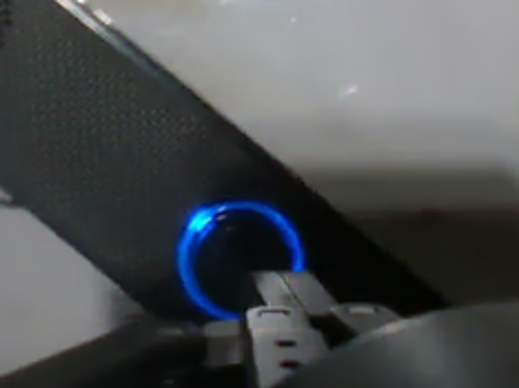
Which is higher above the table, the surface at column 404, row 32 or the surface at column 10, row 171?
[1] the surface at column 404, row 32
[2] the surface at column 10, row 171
[2]
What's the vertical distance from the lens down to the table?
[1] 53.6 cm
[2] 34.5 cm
[2]
